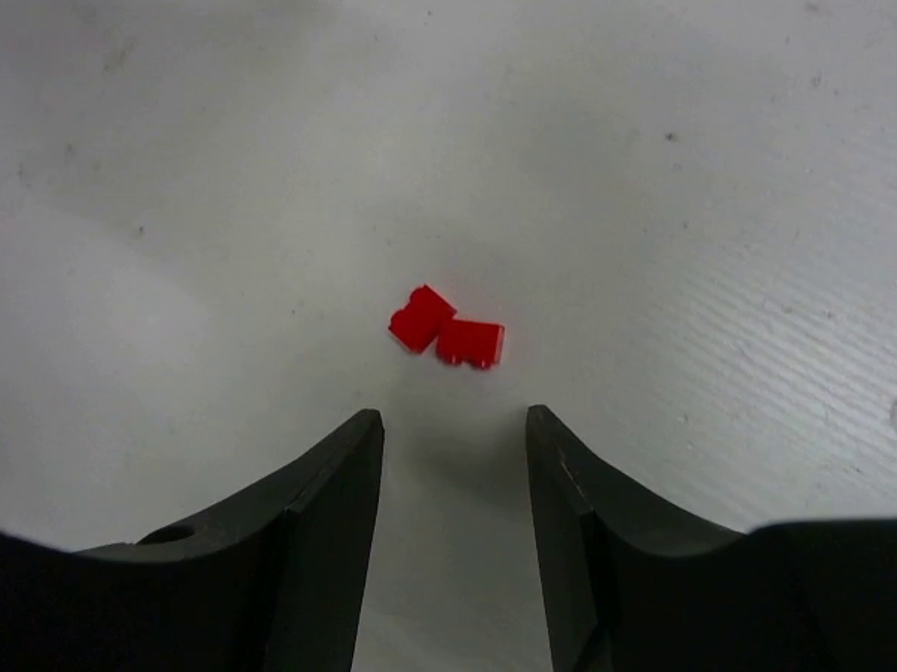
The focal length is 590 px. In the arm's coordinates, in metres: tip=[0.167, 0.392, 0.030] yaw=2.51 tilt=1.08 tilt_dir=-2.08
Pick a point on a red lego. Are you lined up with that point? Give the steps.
Red lego: at (417, 324)
Going straight down, the gripper lands at: (462, 422)
Error right in the image ≈ -0.011 m
Error up in the image ≈ 0.025 m
Image right, in the arm's axes = (cos(yaw), sin(yaw)) = (cos(2.51), sin(2.51)) = (-0.807, 0.590)
Image up, in the arm's axes = (-sin(yaw), cos(yaw)) = (-0.590, -0.807)
Move = error right · image right + error up · image up = -0.011 · (-0.807, 0.590) + 0.025 · (-0.590, -0.807) = (-0.006, -0.027) m
New position = tip + move = (0.167, 0.392) + (-0.006, -0.027) = (0.161, 0.365) m
Distance to move = √((-0.006)² + (-0.027)²) = 0.028 m
Lined up (within 0.02 m)? 0.028 ≥ 0.02, so no
